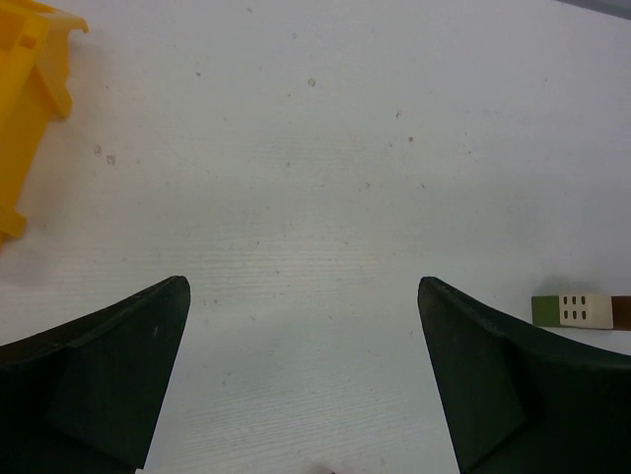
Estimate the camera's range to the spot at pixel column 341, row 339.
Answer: It's 31.7 cm away.
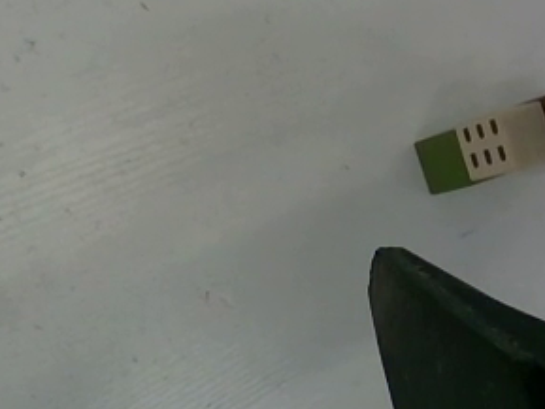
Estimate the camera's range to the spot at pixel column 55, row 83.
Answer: It's 31.6 cm away.
